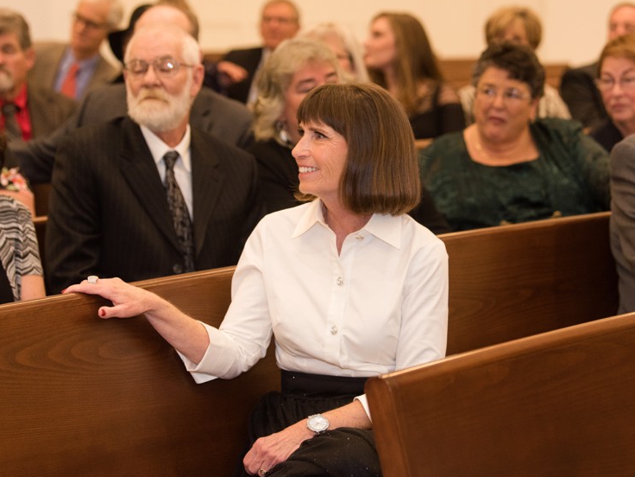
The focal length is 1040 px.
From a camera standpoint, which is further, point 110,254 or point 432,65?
point 432,65

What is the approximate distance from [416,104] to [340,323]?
2.74m

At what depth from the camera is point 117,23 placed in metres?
5.82

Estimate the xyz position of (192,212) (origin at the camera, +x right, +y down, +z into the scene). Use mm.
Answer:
(-390, -82, 3237)

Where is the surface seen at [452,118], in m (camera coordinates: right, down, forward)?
(0.62, -0.55, 4.78)

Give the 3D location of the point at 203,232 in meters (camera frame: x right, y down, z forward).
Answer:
(-0.35, -0.02, 3.19)

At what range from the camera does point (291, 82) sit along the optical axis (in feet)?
11.7

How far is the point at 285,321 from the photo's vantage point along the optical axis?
2.32 meters

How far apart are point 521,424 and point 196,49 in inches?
84.4

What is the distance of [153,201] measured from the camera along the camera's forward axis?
317 cm

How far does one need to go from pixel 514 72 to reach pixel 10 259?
6.55ft

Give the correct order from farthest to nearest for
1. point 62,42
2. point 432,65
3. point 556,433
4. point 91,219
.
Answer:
point 62,42 → point 432,65 → point 91,219 → point 556,433

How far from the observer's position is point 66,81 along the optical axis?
585cm

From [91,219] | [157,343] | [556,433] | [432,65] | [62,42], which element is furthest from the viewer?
[62,42]

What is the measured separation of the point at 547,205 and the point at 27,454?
2.39 m

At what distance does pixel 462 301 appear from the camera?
9.75 feet

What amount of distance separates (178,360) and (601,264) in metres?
1.69

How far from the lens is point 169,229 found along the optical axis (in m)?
3.15

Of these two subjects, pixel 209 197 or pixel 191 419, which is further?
pixel 209 197

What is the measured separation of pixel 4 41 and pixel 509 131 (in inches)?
94.6

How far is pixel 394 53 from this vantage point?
505cm

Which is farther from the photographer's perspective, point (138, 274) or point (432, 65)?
point (432, 65)

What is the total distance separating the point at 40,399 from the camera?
2092 millimetres
